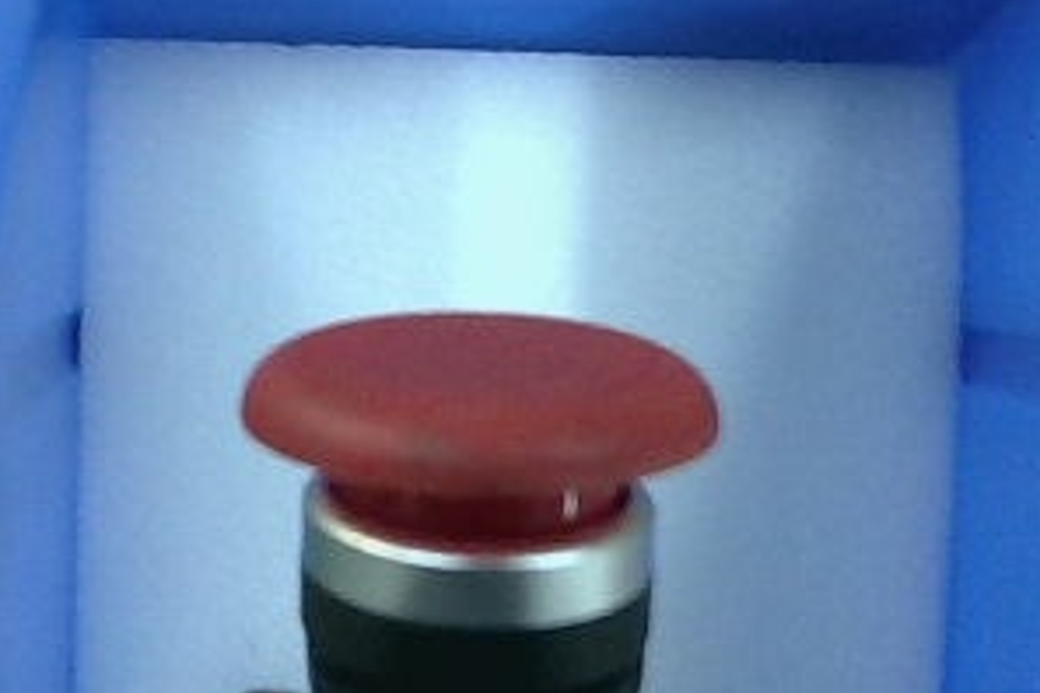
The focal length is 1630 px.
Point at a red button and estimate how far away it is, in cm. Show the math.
Pixel: (449, 428)
Endpoints: (250, 428), (716, 428)
Size in pixels = 716 − 250 = 466 px
True size ≈ 3.9 cm
Depth = focal length × true size ÷ size in pixels = 1630 × 3.9 ÷ 466 = 13.6 cm
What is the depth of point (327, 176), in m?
0.32
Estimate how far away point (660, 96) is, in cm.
32.2
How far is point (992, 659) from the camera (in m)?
0.31
